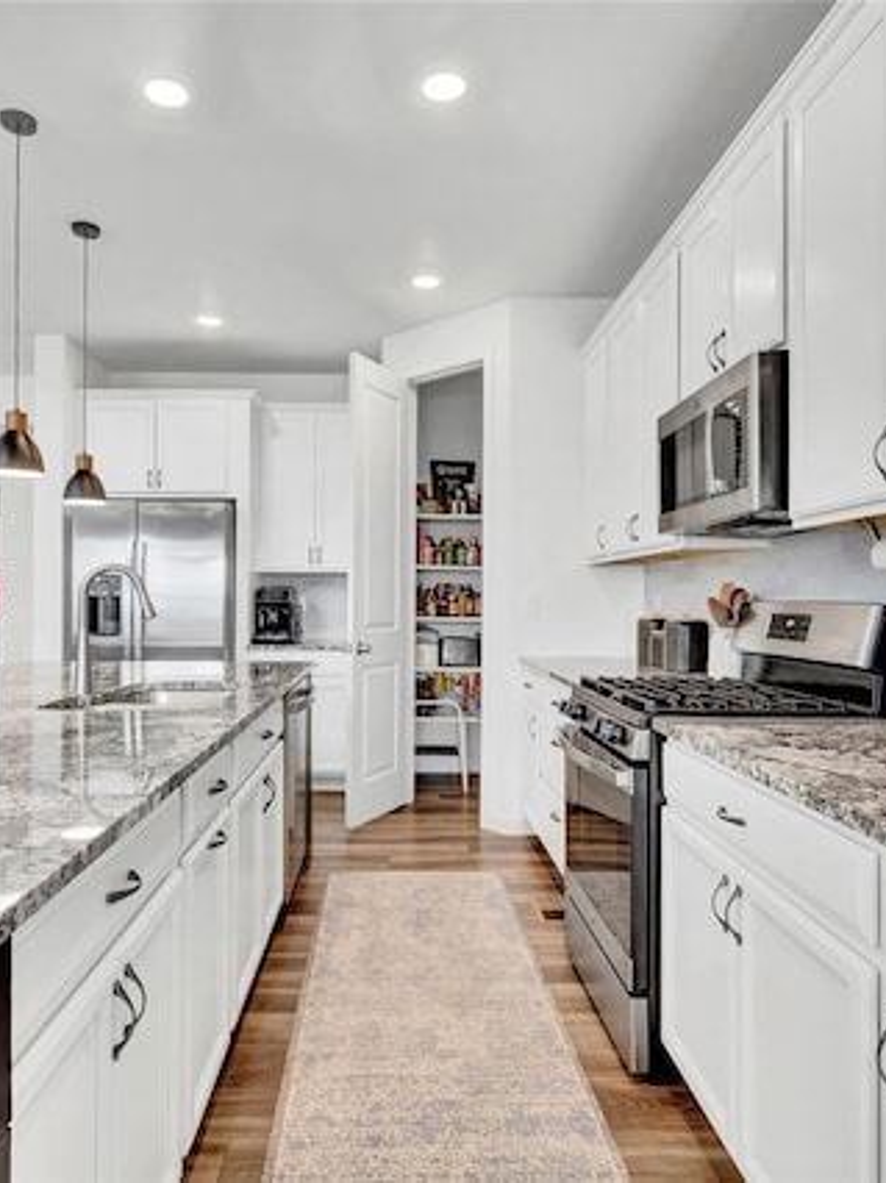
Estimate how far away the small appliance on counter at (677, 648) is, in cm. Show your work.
Edge pixels: (636, 645), (709, 645)
Actual size: about 29.5 cm
Size in pixels = 709 - 636 = 73 px
Focal length: about 820 px
Depth = focal length * actual size / size in pixels = 820 * 29.5 / 73 = 331.4 cm
